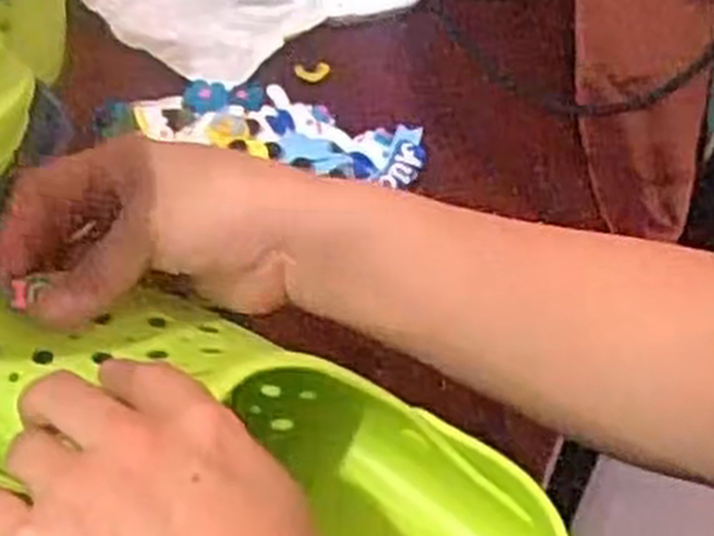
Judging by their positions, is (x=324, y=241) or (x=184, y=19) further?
(x=184, y=19)

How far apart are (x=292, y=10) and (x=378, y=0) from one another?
62 mm

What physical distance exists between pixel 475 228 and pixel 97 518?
0.628ft

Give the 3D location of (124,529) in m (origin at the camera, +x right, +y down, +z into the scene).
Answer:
(-0.065, 0.073, 0.289)

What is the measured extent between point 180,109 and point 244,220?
211 millimetres

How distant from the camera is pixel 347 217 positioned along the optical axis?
0.40 meters

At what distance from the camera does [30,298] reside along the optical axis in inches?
16.13

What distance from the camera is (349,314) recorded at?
41.1 centimetres

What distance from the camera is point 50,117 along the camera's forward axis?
0.52 meters

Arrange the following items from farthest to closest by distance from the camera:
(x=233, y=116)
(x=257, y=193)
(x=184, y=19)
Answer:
1. (x=184, y=19)
2. (x=233, y=116)
3. (x=257, y=193)

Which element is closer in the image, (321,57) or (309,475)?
(309,475)

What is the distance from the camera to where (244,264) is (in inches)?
15.76

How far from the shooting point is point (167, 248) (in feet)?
1.29

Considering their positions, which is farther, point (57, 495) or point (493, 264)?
point (493, 264)

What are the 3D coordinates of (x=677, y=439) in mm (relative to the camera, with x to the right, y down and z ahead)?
(123, 66, 400)

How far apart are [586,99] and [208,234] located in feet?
1.01

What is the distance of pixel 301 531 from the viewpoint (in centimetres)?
30.6

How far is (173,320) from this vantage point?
1.412 feet

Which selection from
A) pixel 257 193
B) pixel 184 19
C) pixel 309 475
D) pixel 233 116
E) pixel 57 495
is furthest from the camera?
pixel 184 19

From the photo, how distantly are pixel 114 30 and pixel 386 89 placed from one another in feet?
0.57

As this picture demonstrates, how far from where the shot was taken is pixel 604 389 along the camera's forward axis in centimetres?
40.2

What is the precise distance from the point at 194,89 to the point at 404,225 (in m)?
0.24

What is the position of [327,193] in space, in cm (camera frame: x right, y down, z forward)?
(-1.1, -2.9, 39.6)
